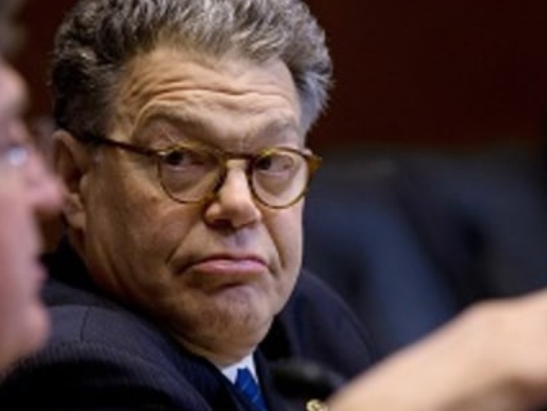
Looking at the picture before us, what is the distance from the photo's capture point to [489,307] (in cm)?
339

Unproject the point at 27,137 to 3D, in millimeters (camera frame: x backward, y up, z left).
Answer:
(-3649, 54, 196)

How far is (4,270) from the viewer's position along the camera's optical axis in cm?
344

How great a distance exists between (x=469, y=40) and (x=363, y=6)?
0.28 m

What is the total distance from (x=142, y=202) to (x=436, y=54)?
4.63 metres

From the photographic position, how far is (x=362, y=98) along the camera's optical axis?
970cm

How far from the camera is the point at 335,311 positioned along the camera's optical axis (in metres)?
6.14

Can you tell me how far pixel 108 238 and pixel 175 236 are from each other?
0.12m

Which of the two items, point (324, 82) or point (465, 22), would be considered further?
point (465, 22)

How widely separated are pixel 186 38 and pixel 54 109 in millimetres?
282

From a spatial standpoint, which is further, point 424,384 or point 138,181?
point 138,181

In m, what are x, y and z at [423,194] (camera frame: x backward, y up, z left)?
(-8.01, 0.02, -0.26)

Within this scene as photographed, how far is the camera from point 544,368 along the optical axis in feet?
10.9

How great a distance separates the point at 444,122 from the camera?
983 centimetres

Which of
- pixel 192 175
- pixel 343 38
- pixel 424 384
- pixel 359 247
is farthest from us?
pixel 343 38

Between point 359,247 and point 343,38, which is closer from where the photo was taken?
point 359,247

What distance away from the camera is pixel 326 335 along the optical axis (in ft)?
19.6

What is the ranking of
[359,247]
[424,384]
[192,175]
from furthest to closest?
[359,247] → [192,175] → [424,384]

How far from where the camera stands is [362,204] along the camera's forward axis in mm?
7882

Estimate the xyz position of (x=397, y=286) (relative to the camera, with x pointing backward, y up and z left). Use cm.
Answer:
(-784, -14, -21)

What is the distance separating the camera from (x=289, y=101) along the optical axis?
17.3ft

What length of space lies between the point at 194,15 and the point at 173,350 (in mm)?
389

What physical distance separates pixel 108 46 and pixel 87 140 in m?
0.11
